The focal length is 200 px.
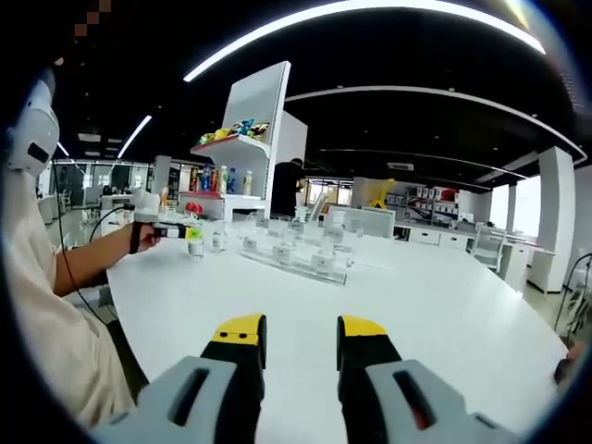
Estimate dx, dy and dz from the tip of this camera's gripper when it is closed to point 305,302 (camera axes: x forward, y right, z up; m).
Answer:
(0.202, -0.008, -0.088)

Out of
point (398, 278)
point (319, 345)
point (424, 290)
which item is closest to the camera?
point (319, 345)

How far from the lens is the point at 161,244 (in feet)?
1.680

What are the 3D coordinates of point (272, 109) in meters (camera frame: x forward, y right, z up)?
(1.276, -0.235, 0.842)

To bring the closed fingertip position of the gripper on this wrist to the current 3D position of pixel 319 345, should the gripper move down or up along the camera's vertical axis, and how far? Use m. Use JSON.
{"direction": "down", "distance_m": 0.103}

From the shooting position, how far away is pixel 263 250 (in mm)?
519

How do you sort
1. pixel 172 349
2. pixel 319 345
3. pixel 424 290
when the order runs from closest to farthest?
pixel 172 349, pixel 319 345, pixel 424 290

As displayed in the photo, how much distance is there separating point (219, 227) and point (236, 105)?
59.50 inches

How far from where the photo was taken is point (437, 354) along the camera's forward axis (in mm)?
174

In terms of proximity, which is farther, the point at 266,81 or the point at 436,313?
the point at 266,81

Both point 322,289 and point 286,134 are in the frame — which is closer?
point 322,289

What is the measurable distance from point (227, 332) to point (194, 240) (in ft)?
1.454

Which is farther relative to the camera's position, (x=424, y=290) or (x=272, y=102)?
(x=272, y=102)

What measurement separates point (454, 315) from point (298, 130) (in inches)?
153.37

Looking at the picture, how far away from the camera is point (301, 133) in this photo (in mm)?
3680

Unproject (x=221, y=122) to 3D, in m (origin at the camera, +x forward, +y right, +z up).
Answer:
(3.718, -1.853, 2.248)

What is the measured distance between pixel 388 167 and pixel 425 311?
578.5 centimetres

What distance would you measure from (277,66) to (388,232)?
1.578 m

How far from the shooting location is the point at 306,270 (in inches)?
18.16

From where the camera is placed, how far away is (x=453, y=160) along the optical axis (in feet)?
12.374

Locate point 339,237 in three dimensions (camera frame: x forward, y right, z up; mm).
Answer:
(468, 87, -36)

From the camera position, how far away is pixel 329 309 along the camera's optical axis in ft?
1.027

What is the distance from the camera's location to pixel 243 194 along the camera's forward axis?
4.315 ft

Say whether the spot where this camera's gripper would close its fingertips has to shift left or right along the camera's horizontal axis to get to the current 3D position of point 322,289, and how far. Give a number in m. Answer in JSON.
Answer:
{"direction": "right", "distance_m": 0.027}

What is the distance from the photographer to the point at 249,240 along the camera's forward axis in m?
0.546

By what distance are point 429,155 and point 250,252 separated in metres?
5.210

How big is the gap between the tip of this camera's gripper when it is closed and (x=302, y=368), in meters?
0.116
